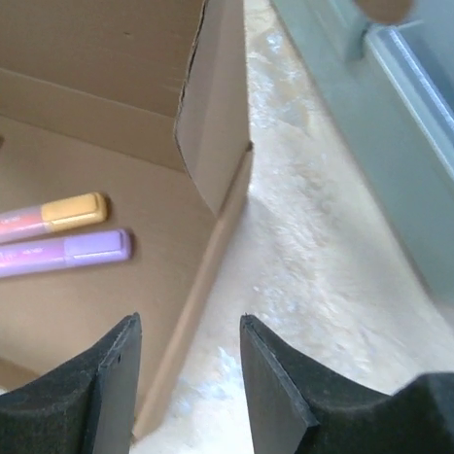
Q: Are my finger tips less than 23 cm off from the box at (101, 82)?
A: Yep
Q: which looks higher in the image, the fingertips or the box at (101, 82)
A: The box at (101, 82)
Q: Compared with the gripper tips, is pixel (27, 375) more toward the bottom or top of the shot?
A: Bottom
